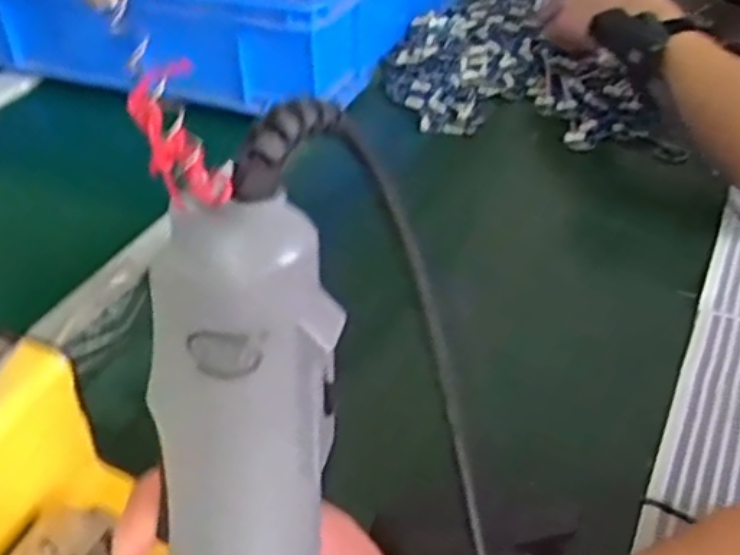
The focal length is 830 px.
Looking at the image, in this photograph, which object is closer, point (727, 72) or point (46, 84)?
point (727, 72)

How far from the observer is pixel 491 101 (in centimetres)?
81.3

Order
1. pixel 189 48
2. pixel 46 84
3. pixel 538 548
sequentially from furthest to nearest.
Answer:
pixel 46 84 > pixel 189 48 > pixel 538 548

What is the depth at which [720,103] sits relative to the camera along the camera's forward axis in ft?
1.996

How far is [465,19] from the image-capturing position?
0.909 meters

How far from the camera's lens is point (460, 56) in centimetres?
85.6

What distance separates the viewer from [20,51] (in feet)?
2.903

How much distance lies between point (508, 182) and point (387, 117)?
0.144 meters

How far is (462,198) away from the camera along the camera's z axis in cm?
72.0

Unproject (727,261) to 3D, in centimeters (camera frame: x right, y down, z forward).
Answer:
(25.5, -1.2, 60.3)

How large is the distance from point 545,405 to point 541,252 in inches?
4.89

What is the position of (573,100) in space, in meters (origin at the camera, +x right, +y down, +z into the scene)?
(0.196, -0.171, 0.800)

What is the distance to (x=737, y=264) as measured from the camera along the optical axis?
0.602 m

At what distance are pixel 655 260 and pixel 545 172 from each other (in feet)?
0.395

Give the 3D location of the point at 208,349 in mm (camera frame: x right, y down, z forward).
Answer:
(-35, 16, 183)

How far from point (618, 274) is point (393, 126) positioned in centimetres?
24.9

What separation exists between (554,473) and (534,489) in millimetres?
20

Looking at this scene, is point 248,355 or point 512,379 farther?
point 512,379

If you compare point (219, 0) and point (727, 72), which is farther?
point (219, 0)

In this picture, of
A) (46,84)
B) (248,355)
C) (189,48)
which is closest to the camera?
(248,355)

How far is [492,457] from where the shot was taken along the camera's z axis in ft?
2.254

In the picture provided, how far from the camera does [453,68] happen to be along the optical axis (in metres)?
0.843
